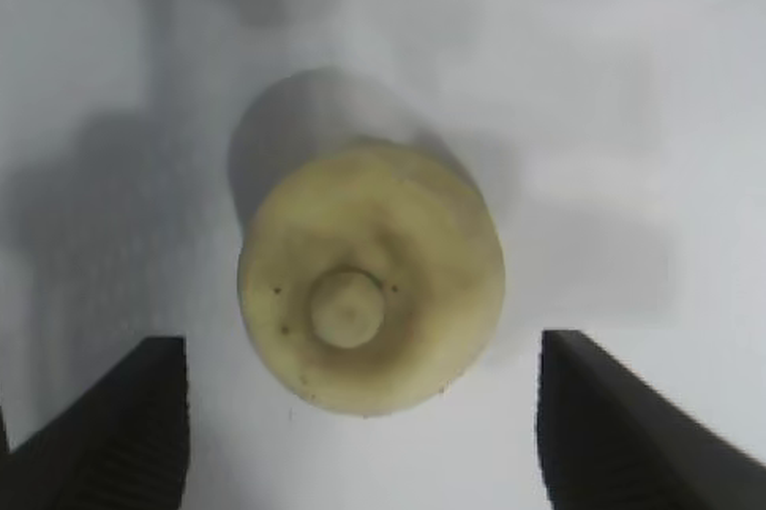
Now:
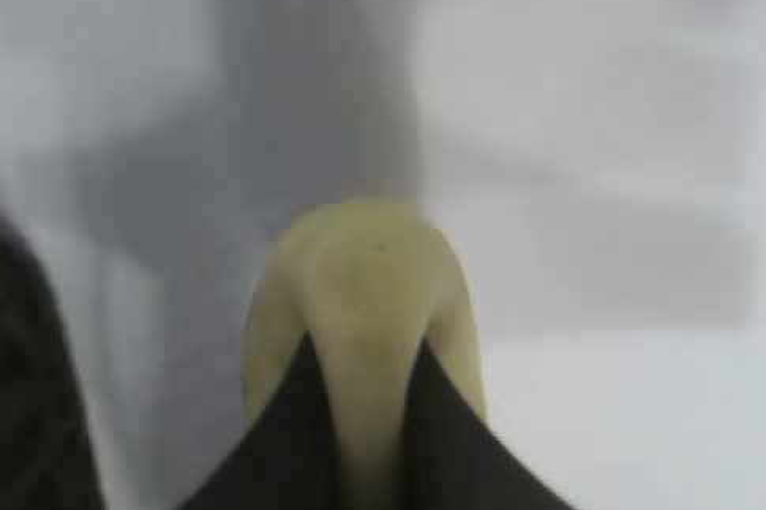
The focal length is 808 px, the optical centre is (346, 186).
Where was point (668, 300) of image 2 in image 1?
[540, 238]
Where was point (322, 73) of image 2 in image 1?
[208, 40]
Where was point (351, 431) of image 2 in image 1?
moved
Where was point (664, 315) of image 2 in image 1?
[537, 252]
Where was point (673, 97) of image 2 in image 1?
[533, 45]
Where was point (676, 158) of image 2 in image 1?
[539, 103]
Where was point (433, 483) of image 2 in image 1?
on the gripper
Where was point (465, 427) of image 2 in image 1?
on the gripper
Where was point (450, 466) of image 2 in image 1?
on the gripper
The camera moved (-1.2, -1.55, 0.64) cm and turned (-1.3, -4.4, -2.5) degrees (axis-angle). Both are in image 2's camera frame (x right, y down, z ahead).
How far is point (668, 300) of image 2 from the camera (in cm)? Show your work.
Same point in image 1: (540, 238)
Lens distortion: small
Corrected for the turn = (540, 238) rotated by (1.3, 4.4, 2.5) degrees = (605, 230)
Disparity in y = 230 - 300 = -70 px
Pixels from centre = 230 - 186 = 44 px
Depth = (focal length · move down - pixels from centre · move ahead) / disparity = (808 · (-1.55) - 44 · 0.64) / (-70) = (-1252.4 - 28.16) / (-70) = -1280.56 / (-70) = 18.3 cm
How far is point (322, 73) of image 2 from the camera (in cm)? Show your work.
Same point in image 1: (208, 40)
Lens distortion: small
Corrected for the turn = (208, 40) rotated by (1.3, 4.4, 2.5) degrees = (278, 18)
Disparity in y = 18 - 73 = -55 px
Pixels from centre = 18 - 186 = -168 px
Depth = (focal length · move down - pixels from centre · move ahead) / disparity = (808 · (-1.55) - (-168) · 0.64) / (-55) = (-1252.4 - (-107.52)) / (-55) = -1144.88 / (-55) = 20.8 cm
